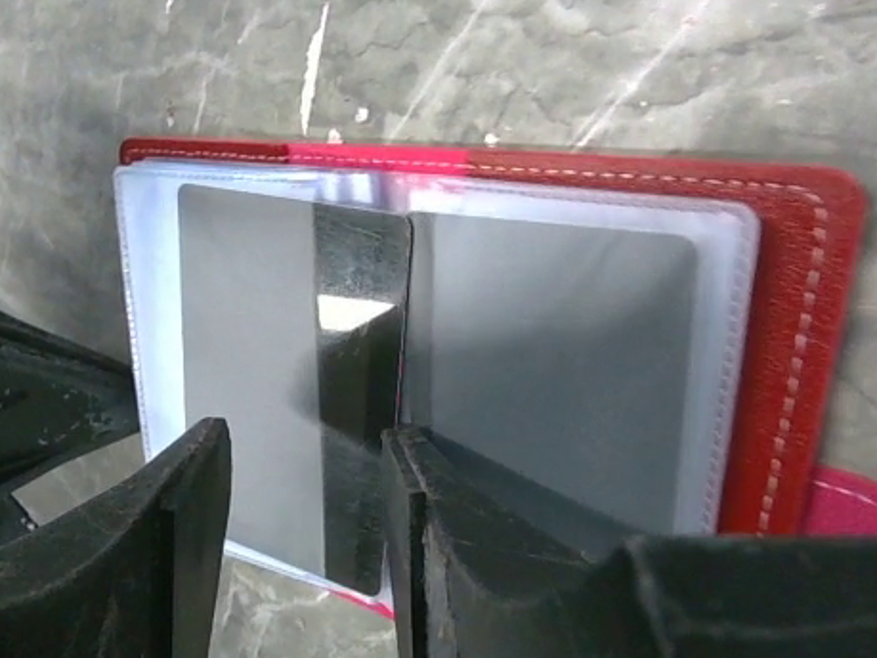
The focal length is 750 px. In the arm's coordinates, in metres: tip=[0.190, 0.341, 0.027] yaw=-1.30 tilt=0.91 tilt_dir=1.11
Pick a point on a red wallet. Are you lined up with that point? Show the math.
Red wallet: at (807, 205)
Spot straight below the gripper: (347, 417)
Error right in the image: about 0.073 m
Error up in the image: about 0.050 m
Image right, in the arm's axes = (cos(yaw), sin(yaw)) = (cos(-1.30), sin(-1.30)) = (0.267, -0.964)
Image up, in the arm's axes = (-sin(yaw), cos(yaw)) = (0.964, 0.267)
Move = error right * image right + error up * image up = 0.073 * (0.267, -0.964) + 0.050 * (0.964, 0.267) = (0.068, -0.057) m
New position = tip + move = (0.190, 0.341) + (0.068, -0.057) = (0.258, 0.284) m
Distance to move = sqrt(0.068^2 + (-0.057)^2) = 0.089 m
Lined up (within 0.02 m)? 0.089 >= 0.02, so no
